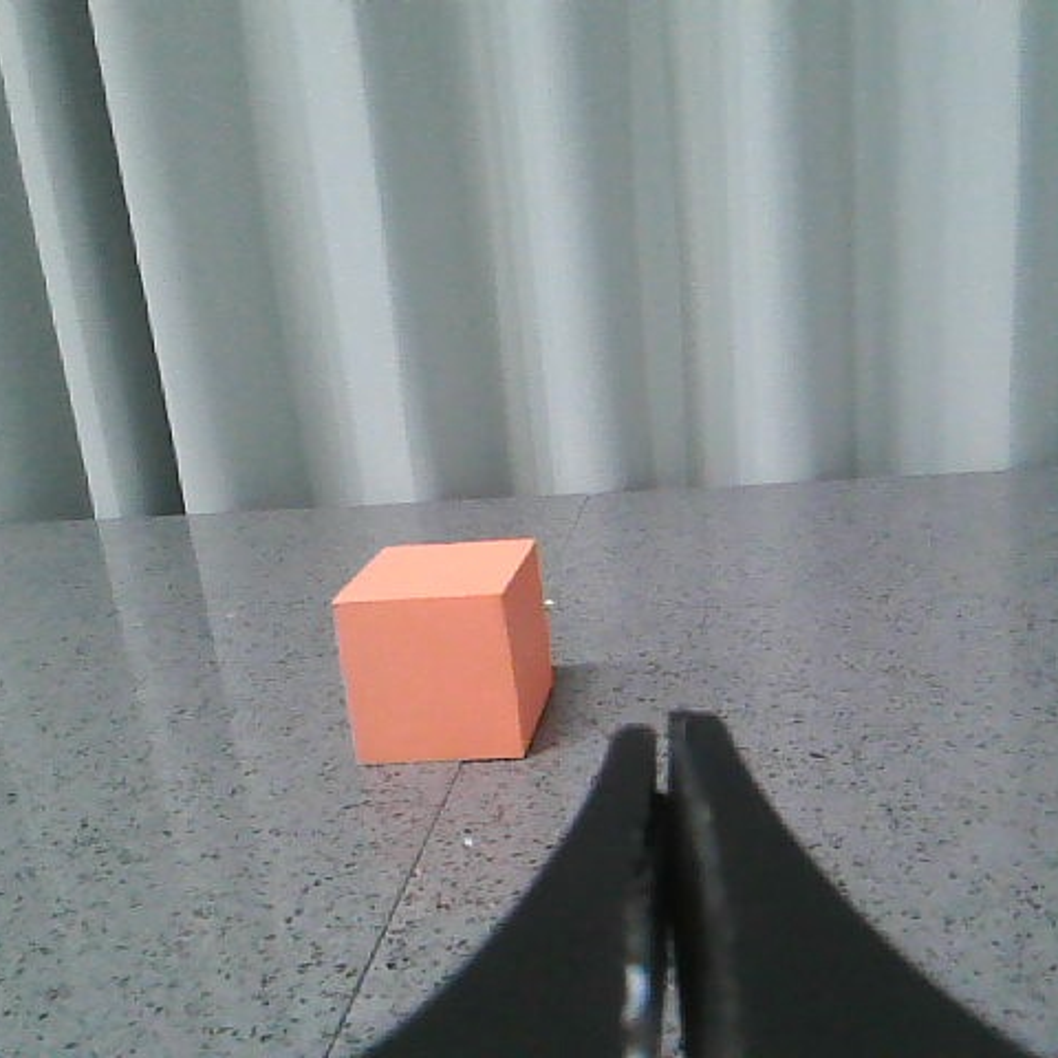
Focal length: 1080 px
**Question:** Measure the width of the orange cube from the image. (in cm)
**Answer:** 7.9

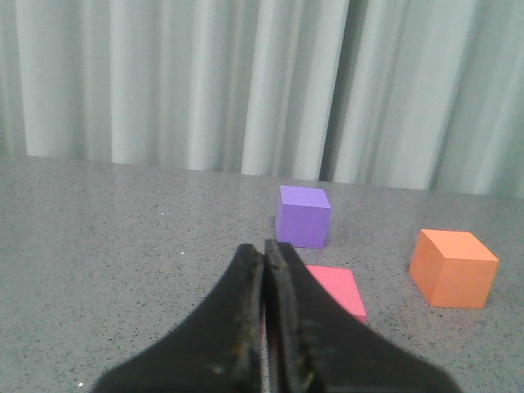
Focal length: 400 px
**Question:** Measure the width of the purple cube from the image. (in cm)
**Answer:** 6.7

